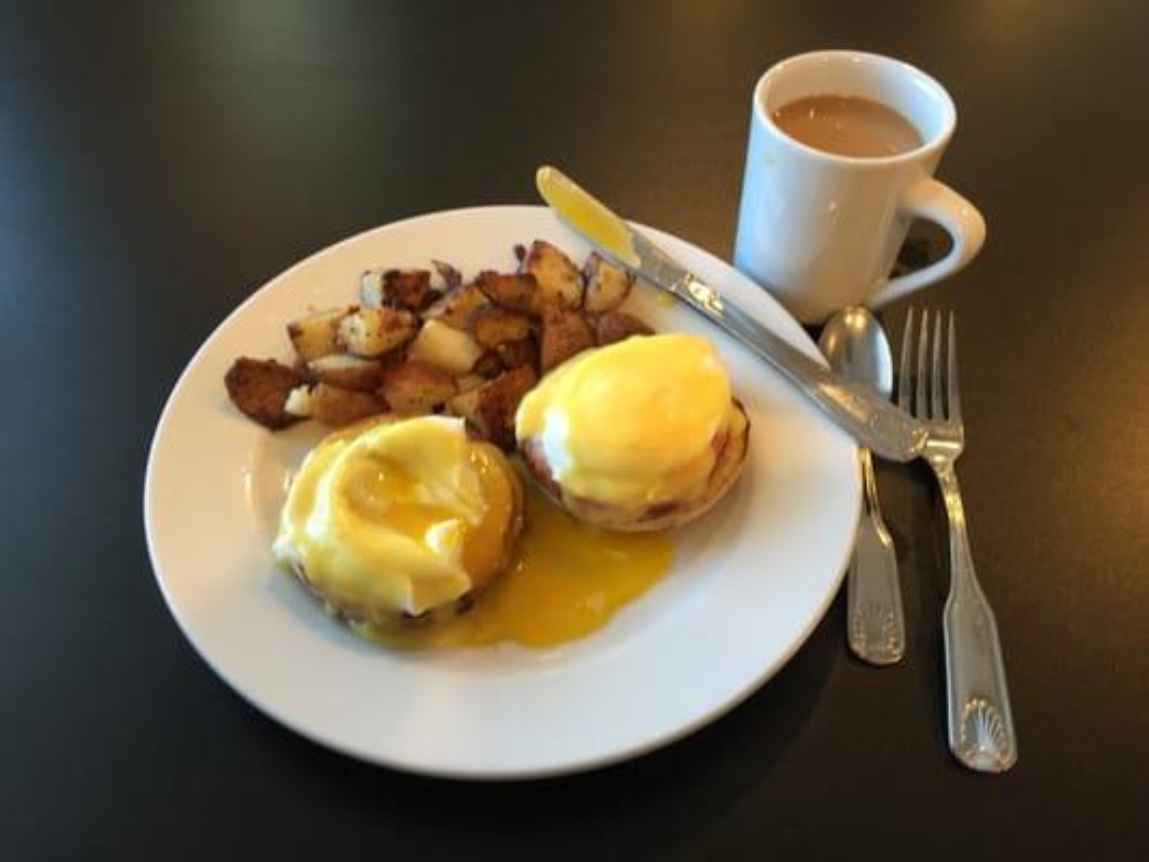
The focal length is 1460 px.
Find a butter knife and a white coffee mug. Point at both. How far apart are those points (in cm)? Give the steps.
Butter knife: at (734, 322), depth: about 60.1 cm
White coffee mug: at (846, 195), depth: about 58.5 cm
Difference across the image: about 6.6 cm
Depth difference = 60.1 - 58.5 = 1.6 cm
Distance = sqrt(difference across the image^2 + depth difference^2) = sqrt(6.6^2 + 1.6^2) = 6.8 cm
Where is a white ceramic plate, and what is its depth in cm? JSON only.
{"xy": [494, 686], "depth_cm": 50.8}
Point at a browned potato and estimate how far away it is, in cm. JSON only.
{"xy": [496, 406], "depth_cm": 58.0}
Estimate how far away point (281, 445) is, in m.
0.58
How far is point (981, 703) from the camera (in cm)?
52.7
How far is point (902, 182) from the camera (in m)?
0.58
